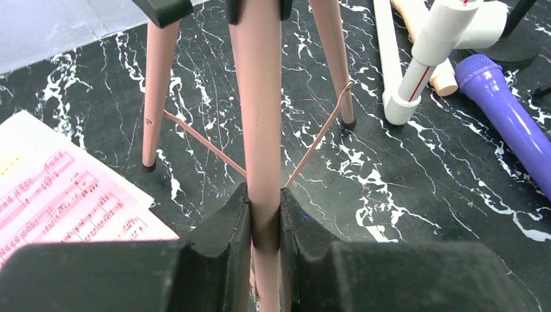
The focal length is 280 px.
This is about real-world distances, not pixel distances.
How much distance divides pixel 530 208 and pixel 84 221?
51.7 centimetres

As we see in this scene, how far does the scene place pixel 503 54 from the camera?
39.9cm

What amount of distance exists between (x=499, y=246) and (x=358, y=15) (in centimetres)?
40.5

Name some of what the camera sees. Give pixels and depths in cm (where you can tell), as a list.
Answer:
- folding legs (154, 97)
- beige microphone (444, 78): 37.7 cm

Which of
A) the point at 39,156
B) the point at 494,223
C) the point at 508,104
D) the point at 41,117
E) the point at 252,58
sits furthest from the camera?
the point at 41,117

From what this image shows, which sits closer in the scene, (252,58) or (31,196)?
(252,58)

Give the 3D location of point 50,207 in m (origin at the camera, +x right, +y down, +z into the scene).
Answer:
(-0.280, 0.062, 0.353)

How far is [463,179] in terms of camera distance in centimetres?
33.2

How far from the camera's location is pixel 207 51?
0.47 metres

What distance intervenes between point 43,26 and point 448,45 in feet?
1.97

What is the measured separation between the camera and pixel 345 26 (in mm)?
479

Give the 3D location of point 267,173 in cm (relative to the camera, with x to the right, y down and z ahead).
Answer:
(-0.1, 0.6, 10.7)

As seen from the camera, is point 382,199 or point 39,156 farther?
point 39,156

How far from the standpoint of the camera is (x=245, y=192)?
0.13 meters

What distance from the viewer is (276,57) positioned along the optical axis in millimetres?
90

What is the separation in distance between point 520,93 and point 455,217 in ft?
0.73

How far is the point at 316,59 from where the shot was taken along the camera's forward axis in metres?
0.45

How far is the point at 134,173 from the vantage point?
371 millimetres
